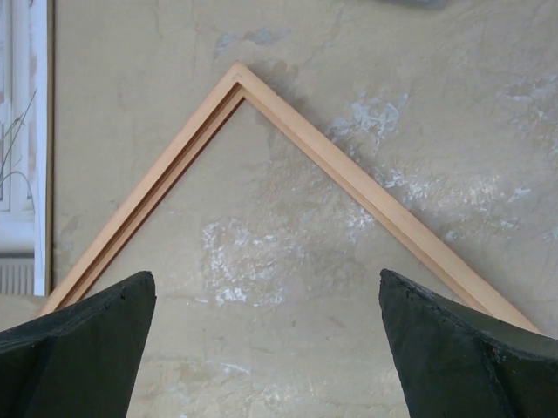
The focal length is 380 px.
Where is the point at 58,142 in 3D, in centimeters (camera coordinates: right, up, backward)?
(-24.1, 7.3, -40.7)

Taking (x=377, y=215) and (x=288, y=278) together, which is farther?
(x=288, y=278)

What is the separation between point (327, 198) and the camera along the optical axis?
12.29 inches

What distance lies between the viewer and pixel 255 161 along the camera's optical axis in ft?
1.094

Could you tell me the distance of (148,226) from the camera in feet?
1.199

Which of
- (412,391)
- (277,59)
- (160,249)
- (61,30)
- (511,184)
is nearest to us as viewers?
(412,391)

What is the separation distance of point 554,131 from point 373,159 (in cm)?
12.3

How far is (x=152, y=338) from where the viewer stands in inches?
14.17

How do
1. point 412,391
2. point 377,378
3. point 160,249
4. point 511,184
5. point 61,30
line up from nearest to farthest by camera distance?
point 412,391, point 511,184, point 377,378, point 160,249, point 61,30

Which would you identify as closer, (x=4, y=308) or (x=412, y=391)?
(x=412, y=391)

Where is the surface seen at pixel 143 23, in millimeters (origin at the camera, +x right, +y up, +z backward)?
(-137, 187, -378)

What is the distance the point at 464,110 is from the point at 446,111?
1.2 cm

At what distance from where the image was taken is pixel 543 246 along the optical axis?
0.865ft

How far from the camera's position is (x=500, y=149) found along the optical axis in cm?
27.4

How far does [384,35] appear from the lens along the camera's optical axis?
303 millimetres

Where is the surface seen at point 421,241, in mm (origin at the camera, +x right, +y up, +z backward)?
(102, -23, -273)

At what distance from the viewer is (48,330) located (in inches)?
3.22

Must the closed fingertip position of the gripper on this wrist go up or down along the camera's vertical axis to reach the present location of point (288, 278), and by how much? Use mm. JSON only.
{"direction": "down", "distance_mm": 30}

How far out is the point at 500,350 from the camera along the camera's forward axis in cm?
7.1

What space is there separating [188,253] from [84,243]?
0.419 ft

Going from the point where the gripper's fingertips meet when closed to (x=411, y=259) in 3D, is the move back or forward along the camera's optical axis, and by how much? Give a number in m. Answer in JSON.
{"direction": "forward", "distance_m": 0.142}

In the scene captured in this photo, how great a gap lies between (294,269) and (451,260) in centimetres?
12.1

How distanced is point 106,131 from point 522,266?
1.275 feet

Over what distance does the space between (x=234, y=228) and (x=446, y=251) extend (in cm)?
17.3

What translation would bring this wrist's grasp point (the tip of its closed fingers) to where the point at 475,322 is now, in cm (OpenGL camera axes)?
(5.2, 0.1, 5.7)

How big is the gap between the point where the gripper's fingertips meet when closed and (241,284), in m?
0.191

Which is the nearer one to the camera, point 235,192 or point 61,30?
point 235,192
